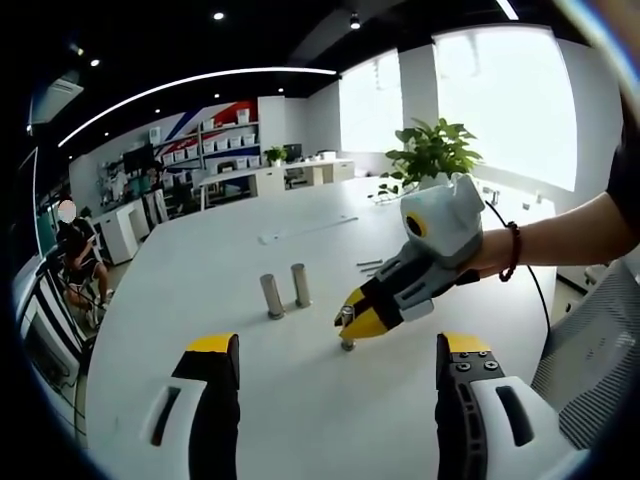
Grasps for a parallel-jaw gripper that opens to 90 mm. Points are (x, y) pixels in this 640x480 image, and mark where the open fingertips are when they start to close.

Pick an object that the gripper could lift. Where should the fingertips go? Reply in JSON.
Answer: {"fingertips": [[260, 306], [281, 287]]}

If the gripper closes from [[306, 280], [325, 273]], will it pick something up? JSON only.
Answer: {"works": false, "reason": "finger_hits_object"}

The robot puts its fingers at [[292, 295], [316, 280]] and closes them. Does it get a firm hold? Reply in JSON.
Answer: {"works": true}

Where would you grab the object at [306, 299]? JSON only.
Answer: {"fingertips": [[286, 287], [315, 283]]}

